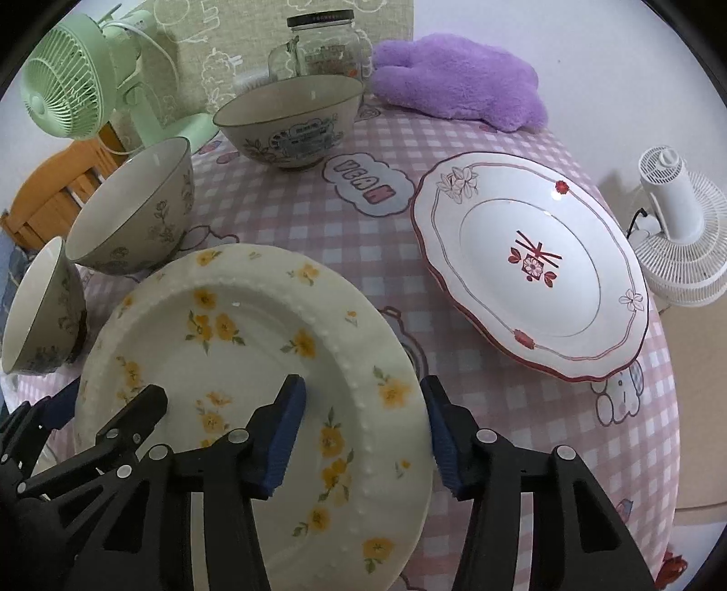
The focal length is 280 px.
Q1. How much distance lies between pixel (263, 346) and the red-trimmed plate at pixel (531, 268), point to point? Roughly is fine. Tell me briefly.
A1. ~17 centimeters

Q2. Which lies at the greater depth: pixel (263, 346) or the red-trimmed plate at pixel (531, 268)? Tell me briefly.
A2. My answer is the red-trimmed plate at pixel (531, 268).

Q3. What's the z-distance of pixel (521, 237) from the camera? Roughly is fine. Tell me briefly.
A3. Maybe 17 centimeters.

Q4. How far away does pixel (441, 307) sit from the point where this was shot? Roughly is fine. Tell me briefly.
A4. The depth is 15 centimeters.

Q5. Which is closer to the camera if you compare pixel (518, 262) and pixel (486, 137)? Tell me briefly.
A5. Looks like pixel (518, 262).

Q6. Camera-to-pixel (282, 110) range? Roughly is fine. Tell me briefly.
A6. Around 21 centimeters.

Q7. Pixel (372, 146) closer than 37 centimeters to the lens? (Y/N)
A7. Y

